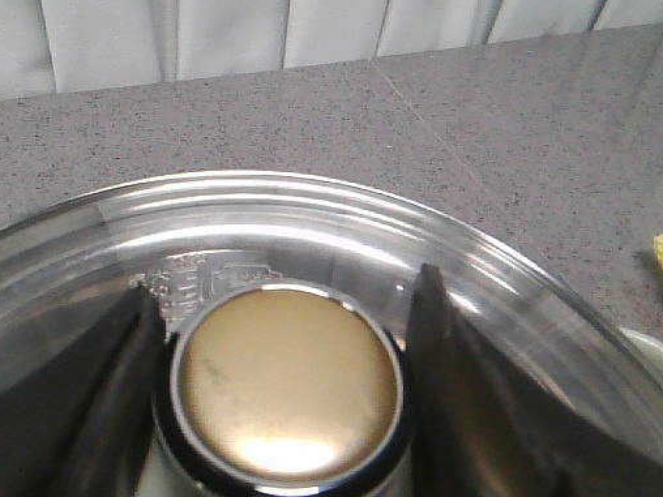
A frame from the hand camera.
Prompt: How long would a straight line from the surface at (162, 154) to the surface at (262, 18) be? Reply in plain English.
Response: Around 0.157 m.

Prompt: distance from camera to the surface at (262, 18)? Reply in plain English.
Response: 0.519 m, roughly.

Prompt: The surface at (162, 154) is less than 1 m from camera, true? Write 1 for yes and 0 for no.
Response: 1

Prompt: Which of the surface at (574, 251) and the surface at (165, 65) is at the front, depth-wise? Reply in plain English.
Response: I'd say the surface at (574, 251).

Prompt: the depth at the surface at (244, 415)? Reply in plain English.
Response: That's 0.100 m.

